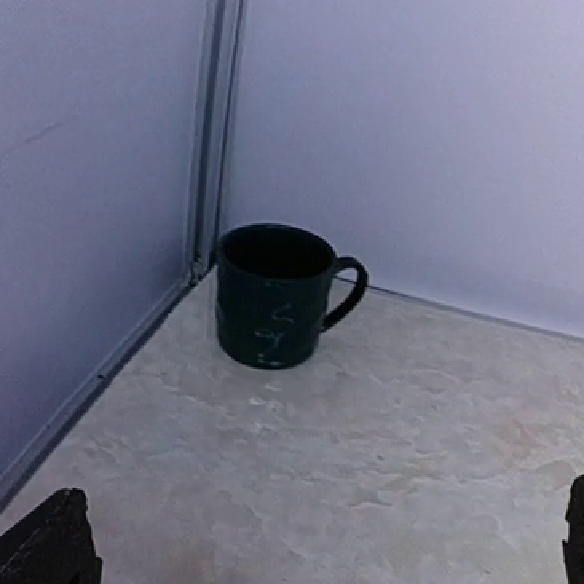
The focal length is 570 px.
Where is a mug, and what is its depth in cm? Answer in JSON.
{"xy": [276, 251], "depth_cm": 45.2}
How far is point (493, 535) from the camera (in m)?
0.31
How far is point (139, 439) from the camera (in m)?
0.34
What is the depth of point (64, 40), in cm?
30.9
